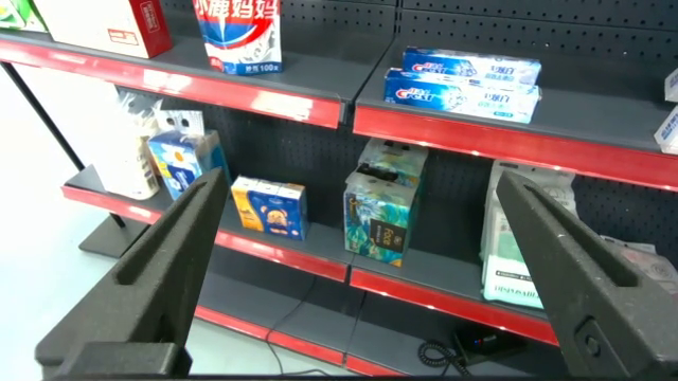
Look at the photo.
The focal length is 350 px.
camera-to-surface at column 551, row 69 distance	0.585 m
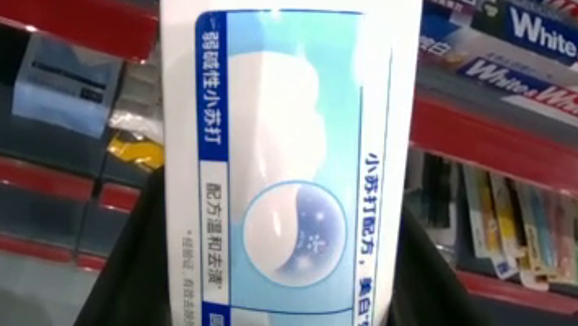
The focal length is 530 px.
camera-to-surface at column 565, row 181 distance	0.458 m
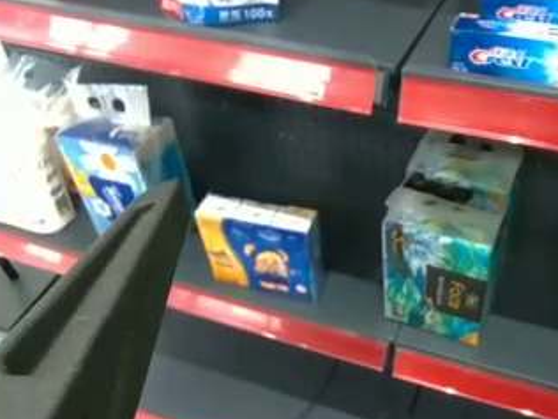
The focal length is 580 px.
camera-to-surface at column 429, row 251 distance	0.649 m
